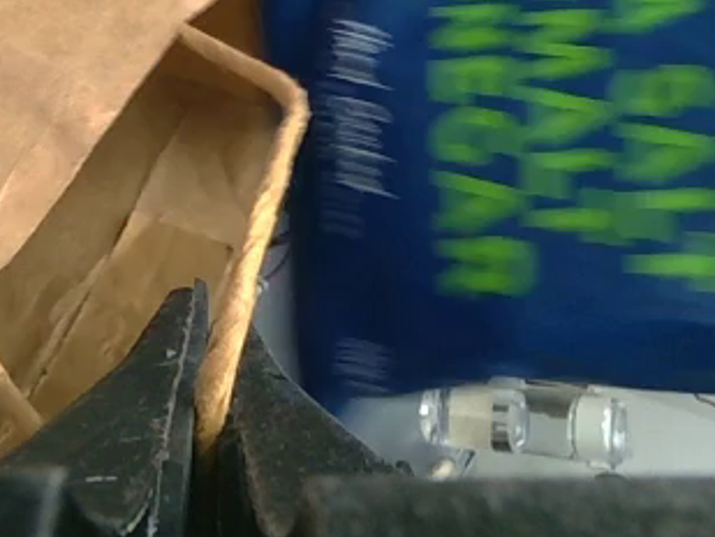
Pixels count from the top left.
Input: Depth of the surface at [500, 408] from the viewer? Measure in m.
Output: Around 0.998m.
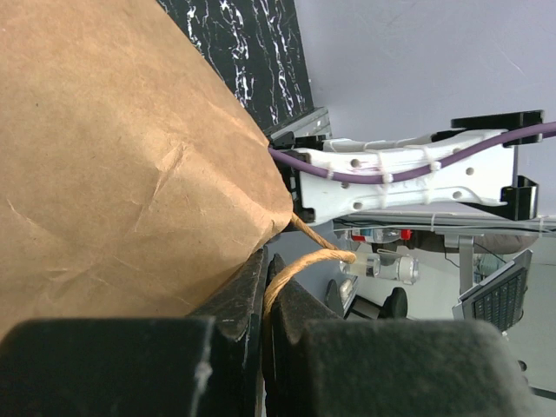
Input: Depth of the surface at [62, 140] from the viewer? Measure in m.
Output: Around 0.132m.
